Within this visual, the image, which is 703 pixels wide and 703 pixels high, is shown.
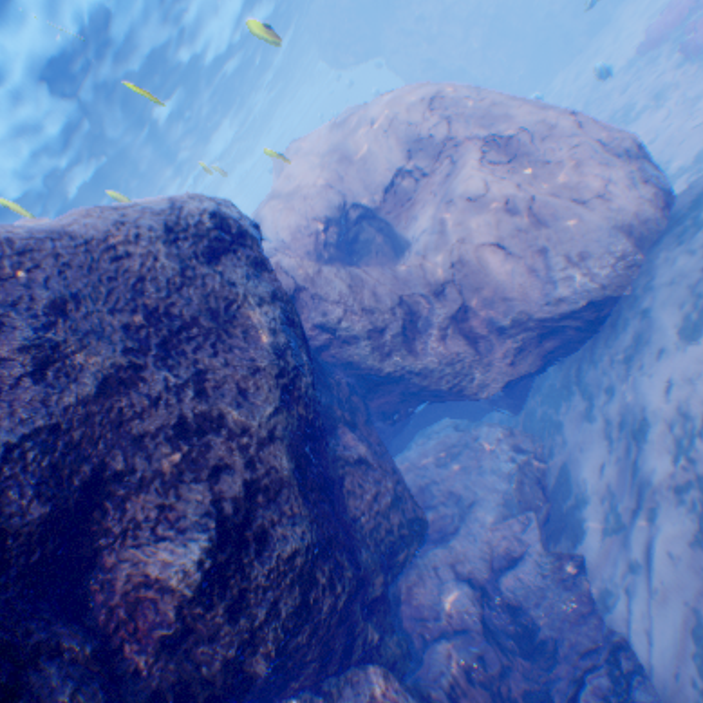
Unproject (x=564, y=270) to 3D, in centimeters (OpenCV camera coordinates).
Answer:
(289, -111, 818)

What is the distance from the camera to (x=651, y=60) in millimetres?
19217

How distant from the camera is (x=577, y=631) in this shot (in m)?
6.92

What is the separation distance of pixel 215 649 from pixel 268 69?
1386 inches

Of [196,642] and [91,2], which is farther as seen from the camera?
[91,2]

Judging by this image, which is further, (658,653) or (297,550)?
(658,653)

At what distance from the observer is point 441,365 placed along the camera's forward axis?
8459 millimetres

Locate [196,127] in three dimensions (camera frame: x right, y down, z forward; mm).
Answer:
(-7722, -10999, 28041)

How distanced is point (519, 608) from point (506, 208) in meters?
5.49

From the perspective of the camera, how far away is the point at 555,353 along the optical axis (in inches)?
356

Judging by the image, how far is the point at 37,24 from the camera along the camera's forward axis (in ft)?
39.3

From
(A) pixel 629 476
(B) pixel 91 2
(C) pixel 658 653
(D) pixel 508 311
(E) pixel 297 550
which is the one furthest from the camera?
(B) pixel 91 2

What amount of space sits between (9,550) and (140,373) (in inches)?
65.3

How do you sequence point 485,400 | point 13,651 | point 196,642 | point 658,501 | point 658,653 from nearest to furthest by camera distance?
1. point 13,651
2. point 196,642
3. point 658,653
4. point 658,501
5. point 485,400

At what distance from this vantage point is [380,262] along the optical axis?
429 inches

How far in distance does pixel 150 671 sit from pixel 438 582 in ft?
16.2

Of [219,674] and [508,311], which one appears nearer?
[219,674]

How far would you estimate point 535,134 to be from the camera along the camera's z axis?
948cm

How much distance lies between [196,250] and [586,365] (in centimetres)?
584

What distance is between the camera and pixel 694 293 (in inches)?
262

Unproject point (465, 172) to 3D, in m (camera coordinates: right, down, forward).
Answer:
(1.73, -2.77, 9.15)

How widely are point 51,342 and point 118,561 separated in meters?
1.65

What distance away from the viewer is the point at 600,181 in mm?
8755
